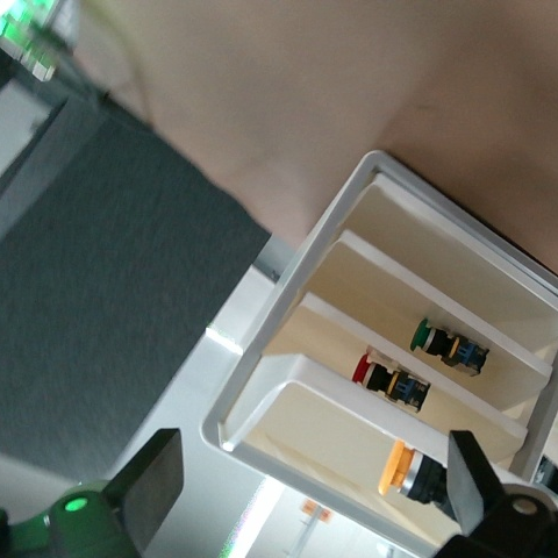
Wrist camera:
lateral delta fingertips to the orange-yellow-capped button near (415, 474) 5.5 cm right.
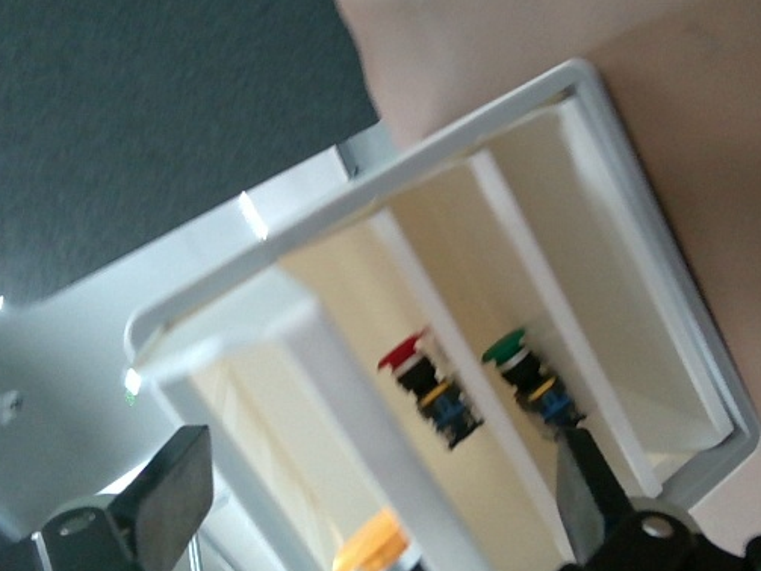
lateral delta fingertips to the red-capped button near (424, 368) 1.2 cm right.
